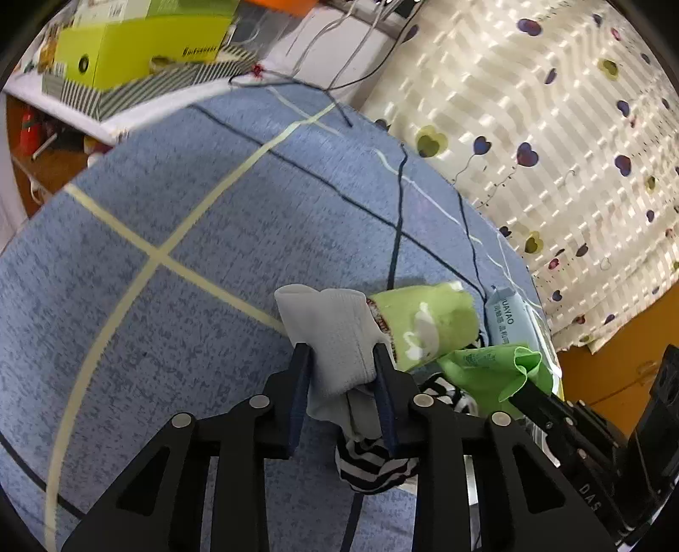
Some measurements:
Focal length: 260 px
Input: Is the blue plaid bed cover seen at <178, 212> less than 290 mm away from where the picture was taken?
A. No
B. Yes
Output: B.
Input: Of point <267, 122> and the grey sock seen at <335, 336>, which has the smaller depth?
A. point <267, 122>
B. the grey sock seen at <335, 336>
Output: B.
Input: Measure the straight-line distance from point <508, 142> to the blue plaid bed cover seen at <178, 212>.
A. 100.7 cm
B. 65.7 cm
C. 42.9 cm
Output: B.
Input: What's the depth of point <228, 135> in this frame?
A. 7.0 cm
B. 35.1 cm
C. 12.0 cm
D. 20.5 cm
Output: D.
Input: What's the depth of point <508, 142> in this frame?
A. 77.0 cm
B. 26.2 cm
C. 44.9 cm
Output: C.
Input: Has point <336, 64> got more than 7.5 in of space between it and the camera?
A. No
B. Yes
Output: B.
